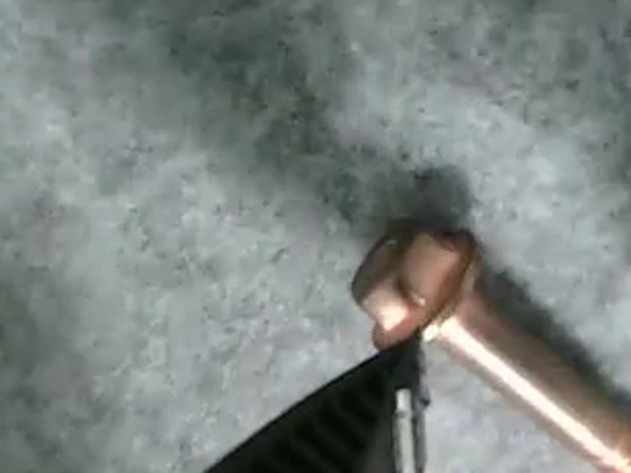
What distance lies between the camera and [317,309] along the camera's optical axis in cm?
13.5

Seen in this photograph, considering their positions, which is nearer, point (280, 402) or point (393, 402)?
point (393, 402)

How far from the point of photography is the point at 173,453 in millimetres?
145

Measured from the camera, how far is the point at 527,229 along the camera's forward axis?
0.128m

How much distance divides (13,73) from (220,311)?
0.136 feet

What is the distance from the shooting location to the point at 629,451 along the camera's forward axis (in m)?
0.134

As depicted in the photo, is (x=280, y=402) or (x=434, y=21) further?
(x=280, y=402)

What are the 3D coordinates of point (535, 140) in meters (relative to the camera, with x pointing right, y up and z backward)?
(0.030, 0.013, -0.123)

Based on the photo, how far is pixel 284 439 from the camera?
0.111 meters

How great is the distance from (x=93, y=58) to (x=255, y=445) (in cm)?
5.4

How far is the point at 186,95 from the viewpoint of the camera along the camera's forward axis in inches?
4.94

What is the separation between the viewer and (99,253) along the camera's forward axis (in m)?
0.135

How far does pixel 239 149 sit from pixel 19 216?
0.032 meters

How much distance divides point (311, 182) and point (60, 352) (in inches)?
1.77

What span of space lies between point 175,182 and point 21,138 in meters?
0.020

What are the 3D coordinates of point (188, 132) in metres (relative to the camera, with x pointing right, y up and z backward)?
(-0.017, 0.014, -0.127)

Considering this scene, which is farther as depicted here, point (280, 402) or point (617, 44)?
point (280, 402)

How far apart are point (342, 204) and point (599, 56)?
0.040 metres

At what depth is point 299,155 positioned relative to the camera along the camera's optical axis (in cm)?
12.7

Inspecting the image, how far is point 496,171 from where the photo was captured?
125 mm

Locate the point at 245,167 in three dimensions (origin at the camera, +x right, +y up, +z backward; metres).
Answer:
(-0.009, 0.009, -0.128)
